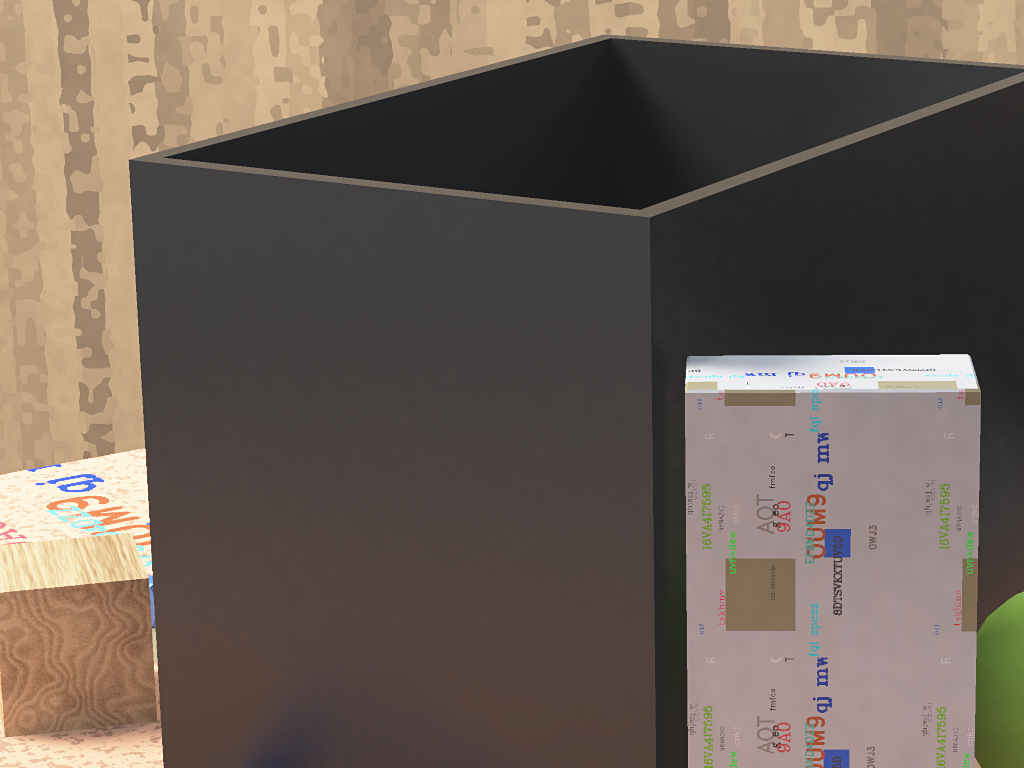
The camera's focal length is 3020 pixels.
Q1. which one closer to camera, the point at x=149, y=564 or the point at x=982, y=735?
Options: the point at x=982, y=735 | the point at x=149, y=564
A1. the point at x=982, y=735

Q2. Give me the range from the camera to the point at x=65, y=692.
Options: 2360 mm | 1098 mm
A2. 1098 mm

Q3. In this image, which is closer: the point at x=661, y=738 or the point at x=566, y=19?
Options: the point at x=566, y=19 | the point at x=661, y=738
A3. the point at x=661, y=738

